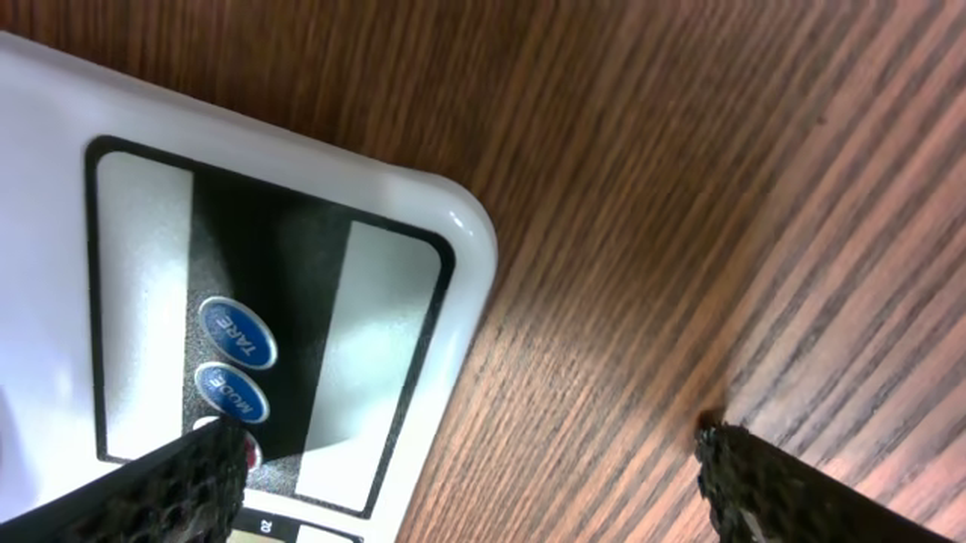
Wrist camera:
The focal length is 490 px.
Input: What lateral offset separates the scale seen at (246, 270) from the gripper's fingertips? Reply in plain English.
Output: The side-to-side move that centers the gripper on the scale seen at (246, 270) is 1.4 inches left.
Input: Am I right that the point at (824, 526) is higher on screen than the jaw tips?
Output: No.
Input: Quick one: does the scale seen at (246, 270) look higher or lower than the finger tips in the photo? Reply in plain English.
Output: The scale seen at (246, 270) is higher in the photo.
